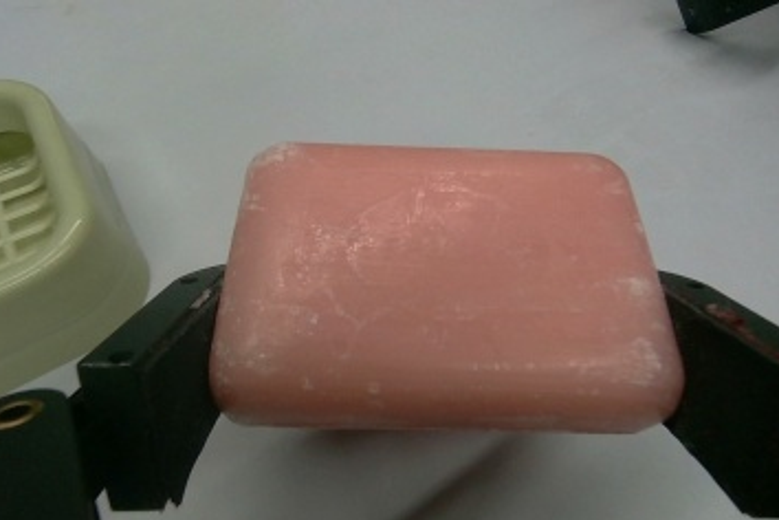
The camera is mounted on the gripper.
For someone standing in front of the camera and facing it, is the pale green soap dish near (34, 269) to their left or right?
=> right
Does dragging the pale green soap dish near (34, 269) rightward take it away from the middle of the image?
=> no
